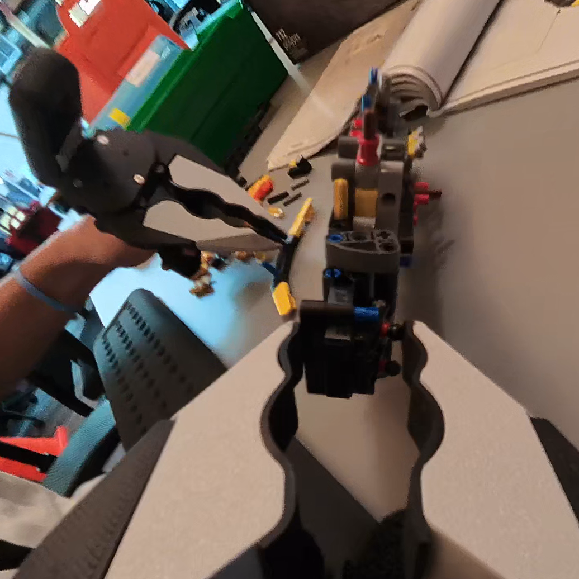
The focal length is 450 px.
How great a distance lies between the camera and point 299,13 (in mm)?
632

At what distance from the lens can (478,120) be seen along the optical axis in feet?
0.972

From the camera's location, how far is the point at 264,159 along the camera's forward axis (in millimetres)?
576

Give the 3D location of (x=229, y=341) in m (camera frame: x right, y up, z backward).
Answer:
(-0.045, -0.045, -0.370)

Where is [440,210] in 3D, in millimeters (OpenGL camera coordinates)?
(91, 45, -271)

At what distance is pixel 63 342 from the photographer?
4.427ft

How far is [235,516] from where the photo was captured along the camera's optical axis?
0.229 ft

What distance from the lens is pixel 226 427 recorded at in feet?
0.298

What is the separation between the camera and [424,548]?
0.202 ft

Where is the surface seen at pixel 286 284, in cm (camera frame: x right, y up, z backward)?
(0.0, 0.0, -34.8)

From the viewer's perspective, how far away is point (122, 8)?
4.941ft

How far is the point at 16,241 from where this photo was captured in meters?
3.195
